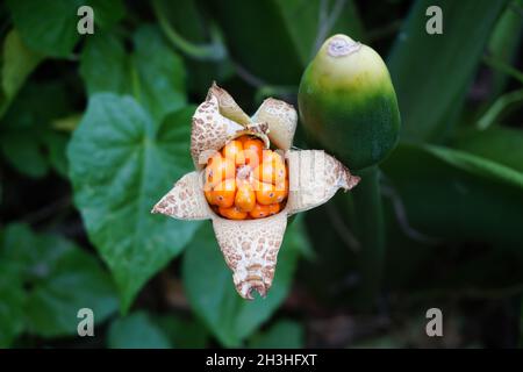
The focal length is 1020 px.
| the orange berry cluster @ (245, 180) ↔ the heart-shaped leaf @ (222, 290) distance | 176 millimetres. |
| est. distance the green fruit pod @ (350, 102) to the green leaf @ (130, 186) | 151 millimetres. |
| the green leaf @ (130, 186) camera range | 504 millimetres. |
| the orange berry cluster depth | 398 millimetres. |
